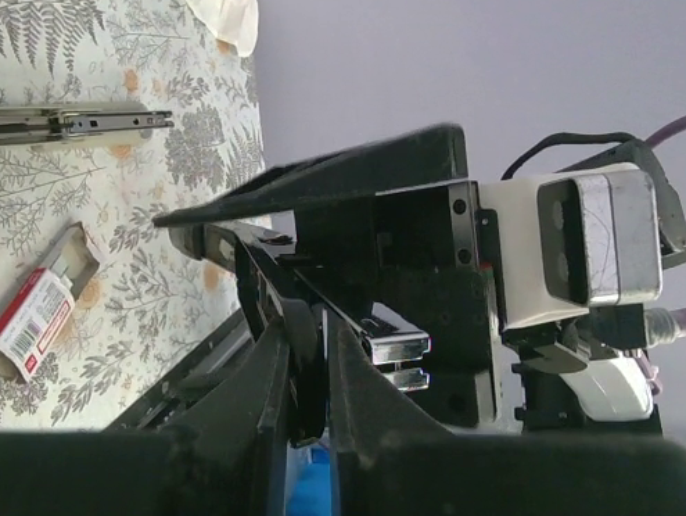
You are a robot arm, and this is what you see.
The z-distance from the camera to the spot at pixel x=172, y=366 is 54.1 centimeters.
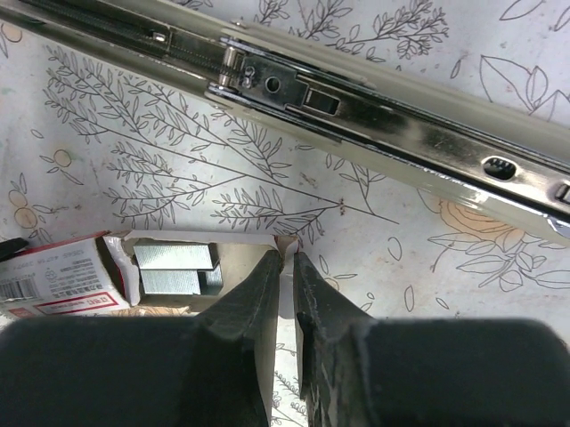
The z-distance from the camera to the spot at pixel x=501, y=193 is 10.2 centimeters.
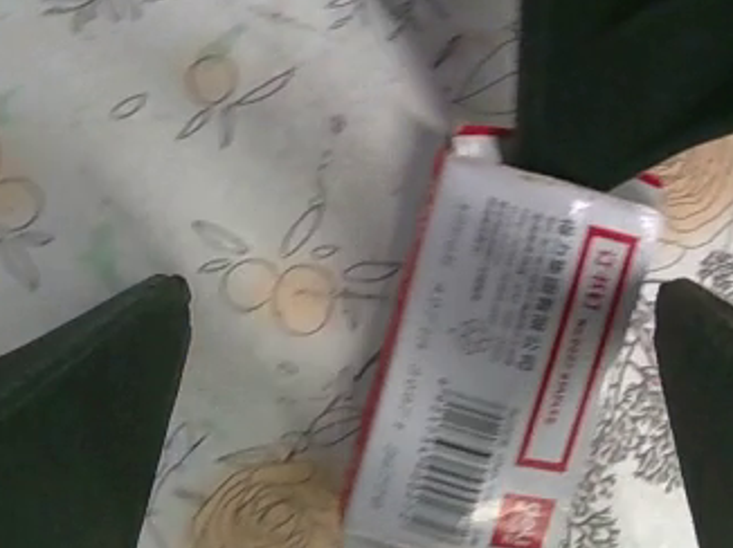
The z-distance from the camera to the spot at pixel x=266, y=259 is 15.7 centimeters.
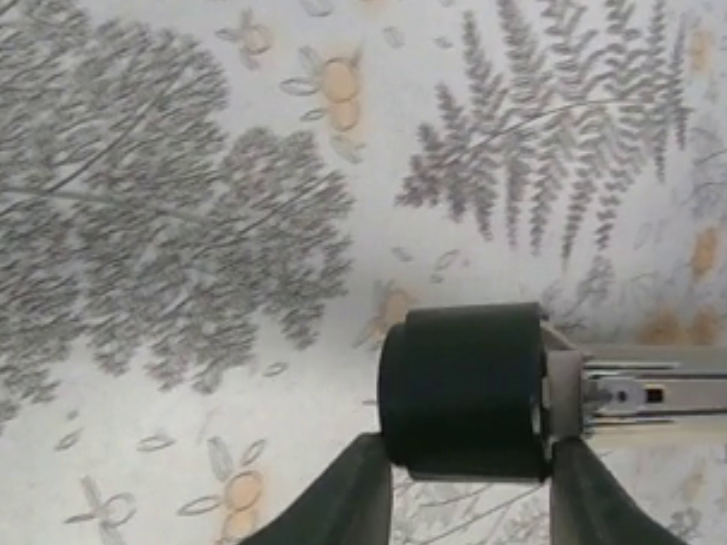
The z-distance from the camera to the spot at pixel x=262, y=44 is 20.3 centimeters.
